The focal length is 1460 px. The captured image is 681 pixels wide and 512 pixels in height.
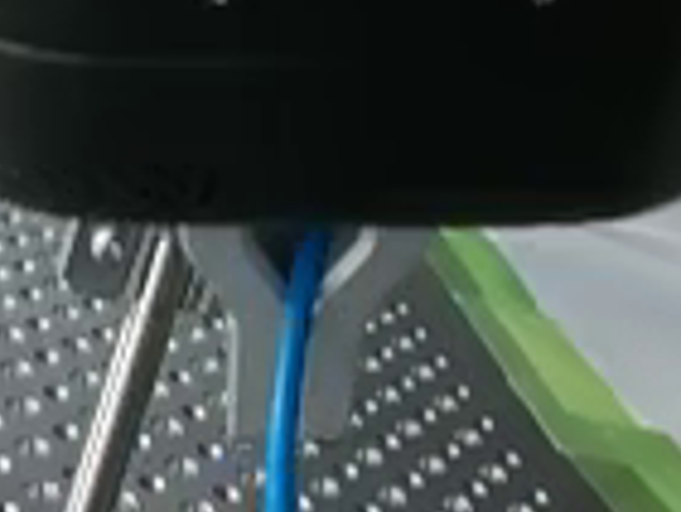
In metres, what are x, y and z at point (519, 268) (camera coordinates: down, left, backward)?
(0.005, -0.074, -0.621)

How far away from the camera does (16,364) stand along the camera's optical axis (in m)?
0.397

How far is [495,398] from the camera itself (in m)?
0.483

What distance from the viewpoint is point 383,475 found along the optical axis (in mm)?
407

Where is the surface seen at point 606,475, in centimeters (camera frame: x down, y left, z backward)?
(6.7, -8.0, -45.5)

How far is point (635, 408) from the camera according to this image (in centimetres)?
51.4

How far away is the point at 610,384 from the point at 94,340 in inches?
7.80

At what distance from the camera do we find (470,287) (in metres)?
0.575

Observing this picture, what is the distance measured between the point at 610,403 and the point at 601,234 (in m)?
0.235

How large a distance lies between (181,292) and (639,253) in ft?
1.788

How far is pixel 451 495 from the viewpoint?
41.1cm

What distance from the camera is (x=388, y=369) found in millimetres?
476

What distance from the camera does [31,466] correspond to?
351mm

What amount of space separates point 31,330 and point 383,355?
0.126 metres

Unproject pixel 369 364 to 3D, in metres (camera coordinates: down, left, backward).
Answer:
(0.035, -0.009, -0.474)

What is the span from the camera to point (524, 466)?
444 mm
